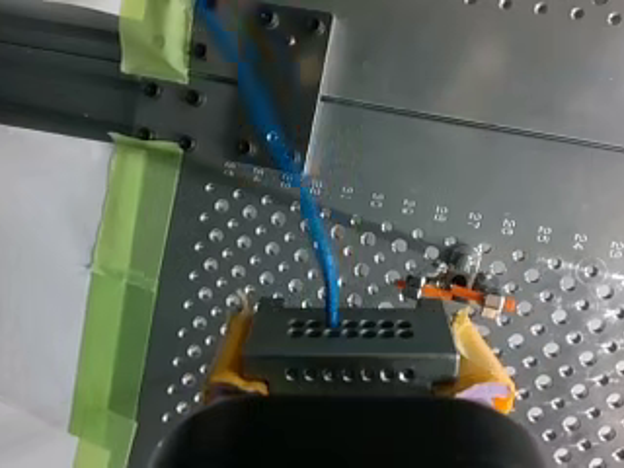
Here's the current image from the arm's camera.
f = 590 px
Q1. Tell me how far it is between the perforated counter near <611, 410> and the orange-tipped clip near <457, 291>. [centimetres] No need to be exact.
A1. 20 centimetres.

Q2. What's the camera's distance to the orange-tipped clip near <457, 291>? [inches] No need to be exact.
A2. 8 inches.

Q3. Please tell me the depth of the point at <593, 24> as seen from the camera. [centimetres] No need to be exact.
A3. 33 centimetres.

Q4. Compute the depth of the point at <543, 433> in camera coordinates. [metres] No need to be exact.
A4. 0.34 metres.

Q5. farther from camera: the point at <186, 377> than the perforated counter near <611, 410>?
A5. Yes.

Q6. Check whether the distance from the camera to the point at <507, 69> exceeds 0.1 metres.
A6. Yes.

